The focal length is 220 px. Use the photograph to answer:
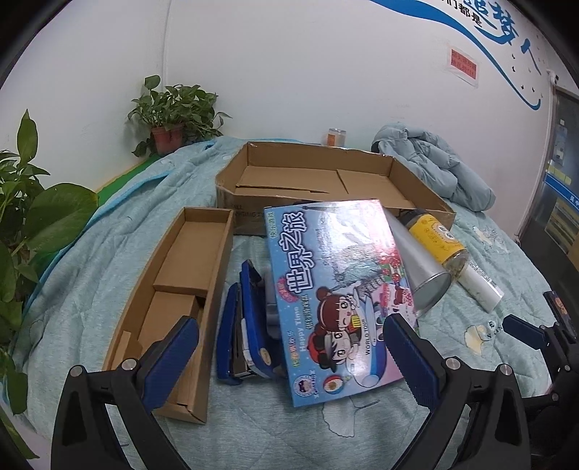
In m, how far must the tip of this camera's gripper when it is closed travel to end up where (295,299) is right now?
0.080

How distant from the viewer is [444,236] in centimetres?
27.9

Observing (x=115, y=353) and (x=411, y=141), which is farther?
(x=411, y=141)

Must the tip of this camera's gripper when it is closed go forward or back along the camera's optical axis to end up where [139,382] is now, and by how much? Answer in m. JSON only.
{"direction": "back", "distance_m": 0.075}

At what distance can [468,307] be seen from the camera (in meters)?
0.260

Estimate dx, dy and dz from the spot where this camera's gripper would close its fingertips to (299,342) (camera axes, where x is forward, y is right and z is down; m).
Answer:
(0.060, 0.009, 0.048)

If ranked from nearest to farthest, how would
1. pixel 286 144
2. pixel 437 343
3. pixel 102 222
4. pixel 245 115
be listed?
1. pixel 437 343
2. pixel 102 222
3. pixel 286 144
4. pixel 245 115

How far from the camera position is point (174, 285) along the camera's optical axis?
24.2 centimetres

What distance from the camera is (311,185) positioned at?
1.938 ft

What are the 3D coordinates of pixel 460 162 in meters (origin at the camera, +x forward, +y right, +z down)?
(0.611, 0.648, -0.336)

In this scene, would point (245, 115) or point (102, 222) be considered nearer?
point (102, 222)

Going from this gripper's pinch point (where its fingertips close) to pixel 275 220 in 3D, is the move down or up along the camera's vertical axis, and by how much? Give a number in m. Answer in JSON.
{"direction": "up", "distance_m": 0.069}

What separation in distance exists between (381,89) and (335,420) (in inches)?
56.23

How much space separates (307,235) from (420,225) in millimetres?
205

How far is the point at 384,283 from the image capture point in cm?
21.8

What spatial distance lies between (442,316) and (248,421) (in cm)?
27.8

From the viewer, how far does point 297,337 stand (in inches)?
7.58

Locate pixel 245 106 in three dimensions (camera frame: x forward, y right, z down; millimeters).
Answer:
(983, -231, -762)

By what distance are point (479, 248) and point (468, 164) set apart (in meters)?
1.433

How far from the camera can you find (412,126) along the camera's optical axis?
67.6cm

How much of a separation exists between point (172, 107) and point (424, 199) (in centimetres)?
103.1

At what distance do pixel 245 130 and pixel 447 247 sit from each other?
3.716 ft

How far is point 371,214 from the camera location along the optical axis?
9.95 inches

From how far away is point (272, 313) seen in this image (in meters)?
0.214

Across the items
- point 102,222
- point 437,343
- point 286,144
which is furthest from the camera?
point 286,144

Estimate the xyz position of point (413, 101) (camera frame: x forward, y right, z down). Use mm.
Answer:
(980, 764, -924)
